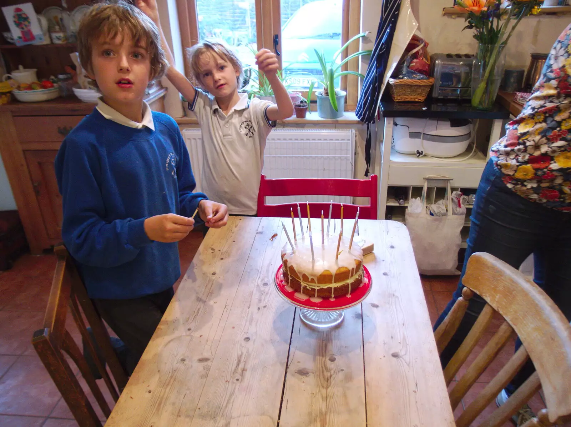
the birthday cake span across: 0.7 feet
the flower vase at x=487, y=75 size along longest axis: 1.0 feet
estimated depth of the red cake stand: 5.1 feet
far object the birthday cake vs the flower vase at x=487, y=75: the flower vase
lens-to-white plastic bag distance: 9.4 feet
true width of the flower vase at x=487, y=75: 0.5 feet
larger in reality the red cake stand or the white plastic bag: the white plastic bag
